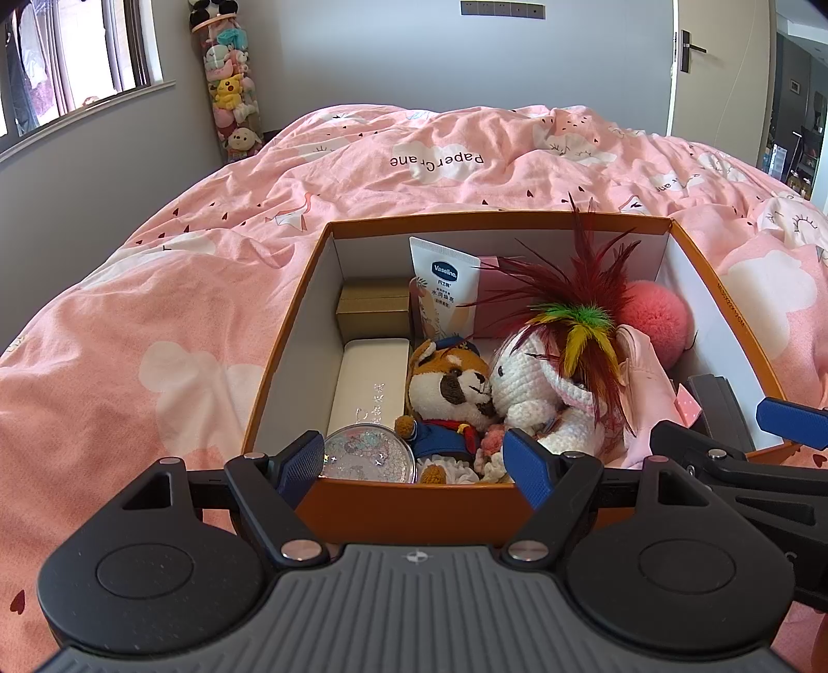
### Which way along the image's horizontal axis does the white crocheted bunny need to go to meet the round glitter compact? Pick left or right.
a) right b) left
b

### From the viewpoint of the camera, is the white case located at (370, 383) to the right or left of the white crocheted bunny?
a) left b) right
a

### In the image, is the round glitter compact down or up with respect to the Vaseline tube?
a) up b) down
b

### The white crocheted bunny doesn't move. Which way, right or left, does the tan box located at (375, 311) need to travel in the image to reach it?
a) left b) right
b

### Check this for me: is the tan box located at (375, 311) wider than 120 mm?
a) No b) Yes
a

### Which way, up or down in the image, would the round glitter compact have to slide to end up at the tan box located at (375, 311)?
a) up b) down
a

### Considering the location of the round glitter compact located at (370, 453), what displacement along the camera's left/right, up/down and forward/back would the plush raccoon located at (451, 383) need to reach it?
a) 51 mm left, 44 mm down, 9 mm back b) 51 mm right, 44 mm up, 9 mm back c) 51 mm right, 44 mm down, 9 mm back d) 51 mm left, 44 mm up, 9 mm back
a

